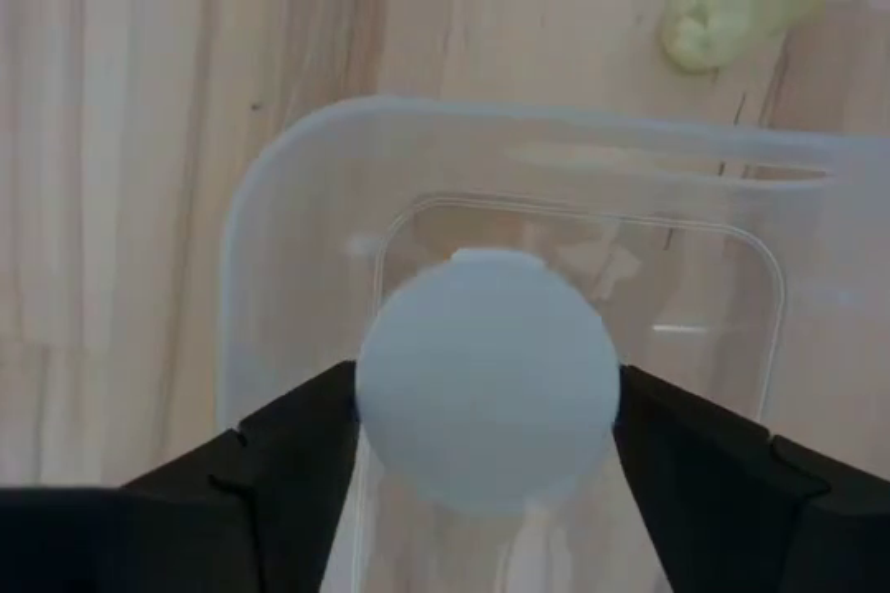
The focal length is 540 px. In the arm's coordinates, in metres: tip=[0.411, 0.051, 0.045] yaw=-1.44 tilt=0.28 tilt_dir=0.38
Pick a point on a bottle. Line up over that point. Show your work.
Bottle: pixel (490, 401)
Spot straight below the gripper: (497, 395)
Offset right in the picture: about -0.001 m
Offset up in the picture: about 0.004 m
Picture right, in the arm's axes = (cos(yaw), sin(yaw)) = (cos(-1.44), sin(-1.44)) = (0.130, -0.991)
Picture up, in the arm's axes = (-sin(yaw), cos(yaw)) = (0.991, 0.130)
Move = offset right * picture right + offset up * picture up = -0.001 * (0.130, -0.991) + 0.004 * (0.991, 0.130) = (0.004, 0.002) m
Goal = tip + move = (0.411, 0.051) + (0.004, 0.002) = (0.415, 0.053) m
Distance to move = sqrt(0.004^2 + 0.002^2) = 0.004 m
Lined up before moving (within 0.02 m)? 0.004 < 0.02, so yes
